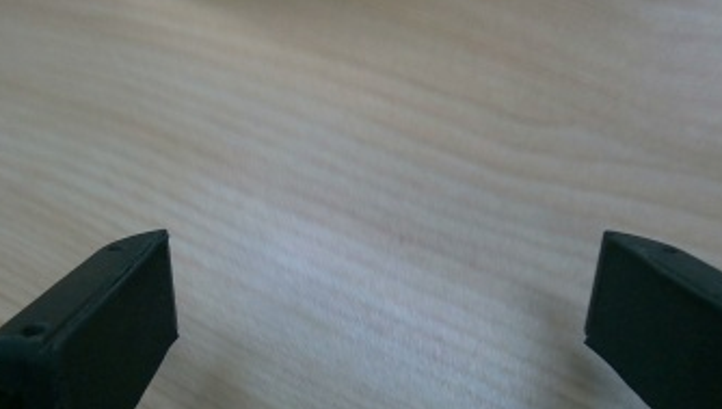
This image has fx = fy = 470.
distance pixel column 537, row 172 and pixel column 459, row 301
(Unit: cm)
About 4.4 cm apart.
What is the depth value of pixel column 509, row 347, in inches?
It's about 4.4 in away.
